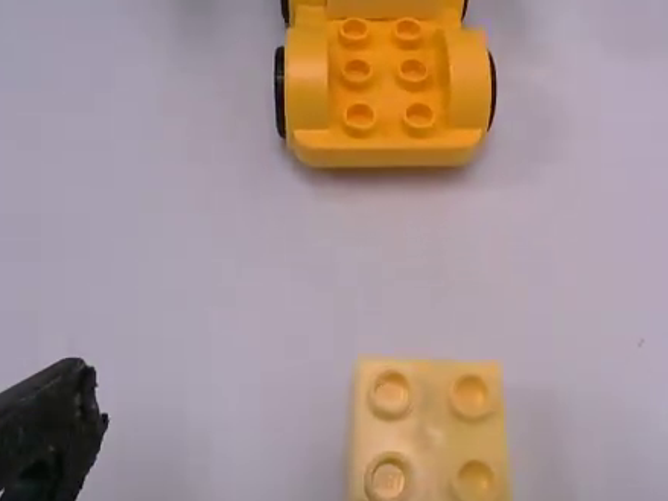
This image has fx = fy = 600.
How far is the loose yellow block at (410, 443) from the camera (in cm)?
12.2
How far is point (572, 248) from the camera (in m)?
0.169
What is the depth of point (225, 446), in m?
0.135
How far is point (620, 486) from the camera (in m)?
0.136
